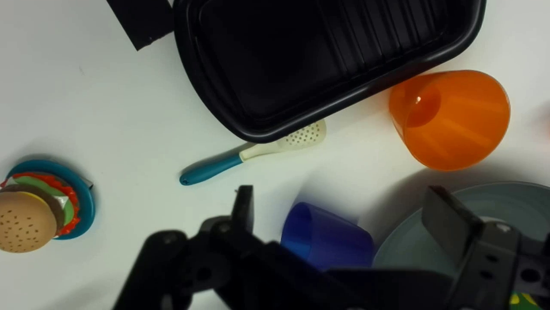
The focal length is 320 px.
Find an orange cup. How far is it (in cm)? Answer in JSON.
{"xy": [450, 120], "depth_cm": 28.9}
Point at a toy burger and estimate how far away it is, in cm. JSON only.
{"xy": [30, 219], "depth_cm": 28.9}
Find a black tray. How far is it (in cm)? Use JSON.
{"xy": [279, 65], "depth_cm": 29.6}
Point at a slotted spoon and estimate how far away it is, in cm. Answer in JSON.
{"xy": [215, 167], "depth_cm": 32.4}
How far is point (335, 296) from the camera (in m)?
0.075
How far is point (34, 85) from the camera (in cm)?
30.7
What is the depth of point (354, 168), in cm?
33.7
